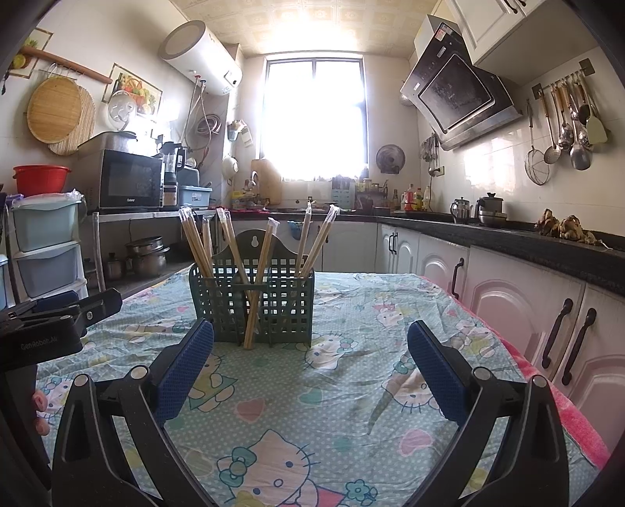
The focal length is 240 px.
How far back from the lens is pixel (447, 264) (millimeters)?
681
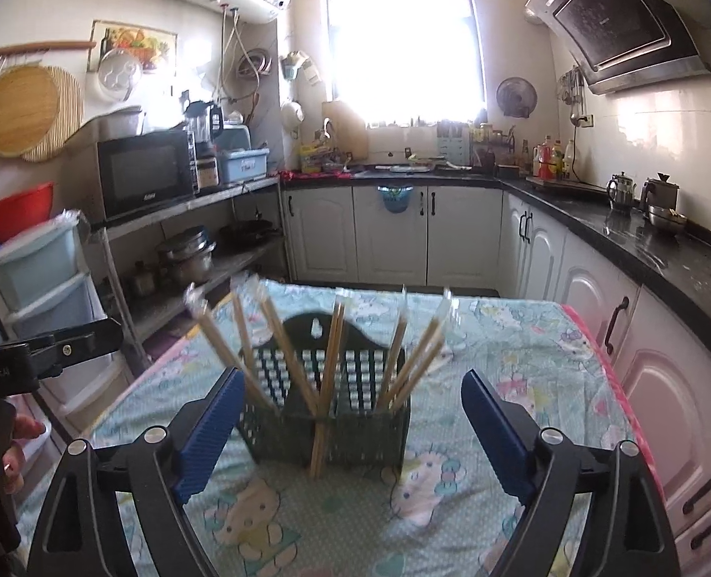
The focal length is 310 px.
How far back from the lens is pixel (357, 139) (millimeters)?
1962
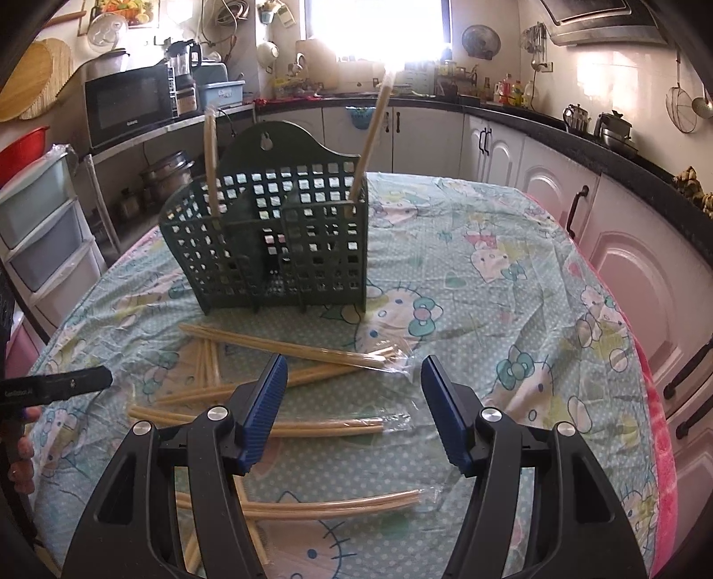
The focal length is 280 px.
How far back from the lens is pixel (358, 184) (millimeters)?
183
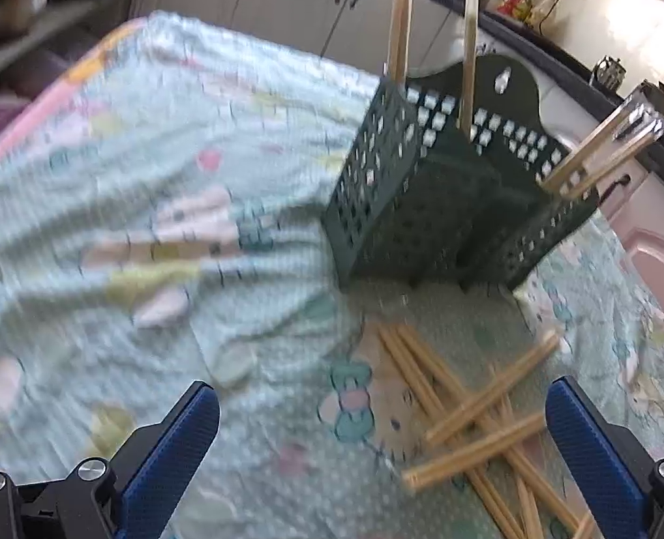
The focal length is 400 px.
How far back from the lens is pixel (430, 126) (millimeters)?
259
